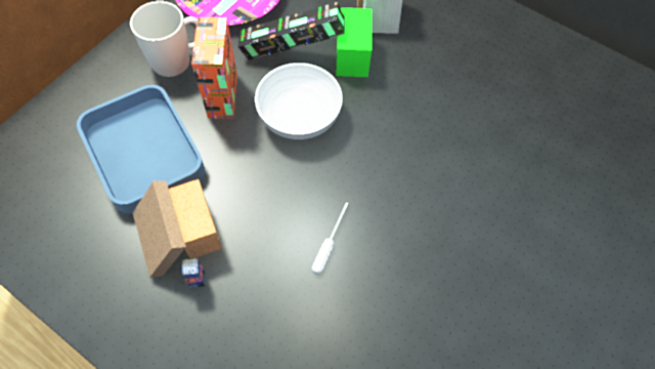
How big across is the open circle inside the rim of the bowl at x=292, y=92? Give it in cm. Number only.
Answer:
15.5
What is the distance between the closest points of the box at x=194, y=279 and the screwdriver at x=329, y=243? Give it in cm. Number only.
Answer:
18.0
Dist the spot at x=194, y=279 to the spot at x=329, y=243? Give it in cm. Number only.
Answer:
22.8
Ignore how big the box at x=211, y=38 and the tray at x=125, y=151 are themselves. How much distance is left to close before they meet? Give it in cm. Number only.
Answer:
4.9
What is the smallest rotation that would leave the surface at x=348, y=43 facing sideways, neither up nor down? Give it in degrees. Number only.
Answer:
89
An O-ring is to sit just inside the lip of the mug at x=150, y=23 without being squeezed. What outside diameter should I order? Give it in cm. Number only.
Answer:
9.2
